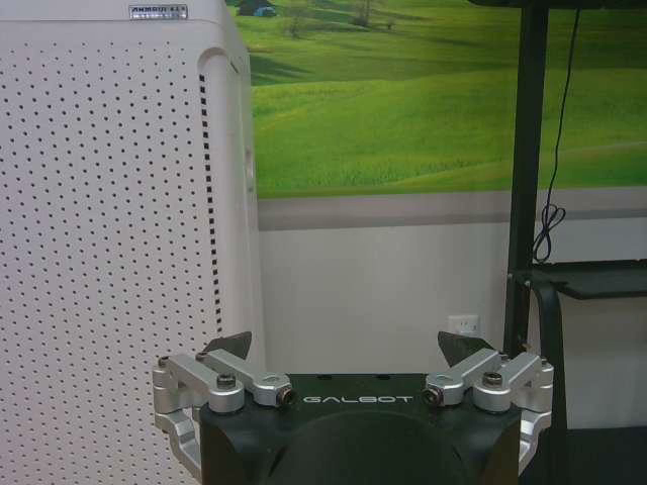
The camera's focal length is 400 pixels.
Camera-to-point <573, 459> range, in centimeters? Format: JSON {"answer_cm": 103.6}
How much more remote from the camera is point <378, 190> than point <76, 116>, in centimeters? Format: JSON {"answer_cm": 55.3}
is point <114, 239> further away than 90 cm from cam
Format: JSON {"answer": false}
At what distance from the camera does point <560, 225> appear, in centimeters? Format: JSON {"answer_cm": 108.0}
